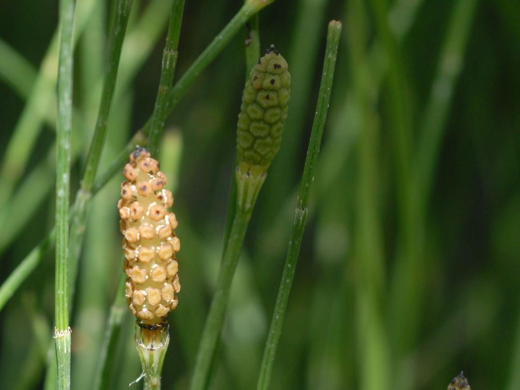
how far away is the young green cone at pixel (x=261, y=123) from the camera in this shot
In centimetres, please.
It's roughly 12.3 cm from the lens.
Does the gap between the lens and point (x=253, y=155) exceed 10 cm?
yes
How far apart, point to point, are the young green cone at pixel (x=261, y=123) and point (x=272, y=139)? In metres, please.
Approximately 0.003 m.
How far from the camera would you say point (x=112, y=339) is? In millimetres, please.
Looks like 139 mm.
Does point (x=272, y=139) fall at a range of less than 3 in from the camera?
no
